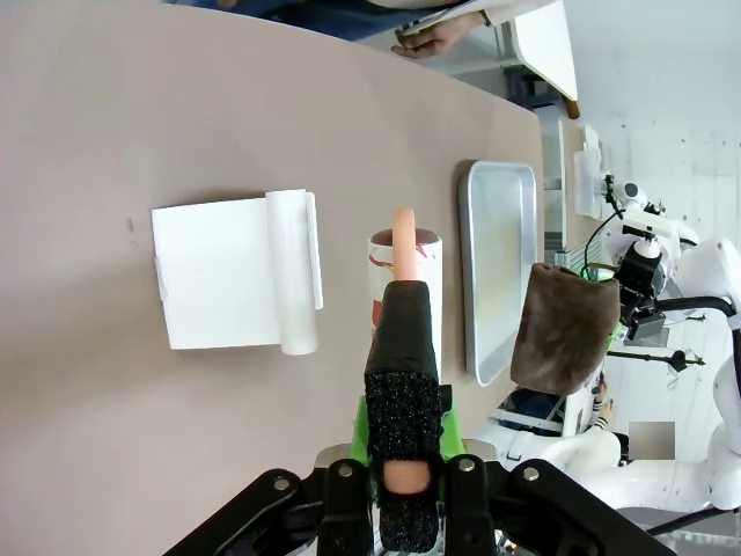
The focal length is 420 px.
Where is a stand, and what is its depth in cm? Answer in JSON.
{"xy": [232, 272], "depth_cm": 27.5}
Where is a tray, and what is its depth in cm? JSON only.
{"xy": [500, 268], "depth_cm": 73.0}
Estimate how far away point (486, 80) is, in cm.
264.9
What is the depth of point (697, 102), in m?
2.392
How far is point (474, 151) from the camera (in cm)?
62.6
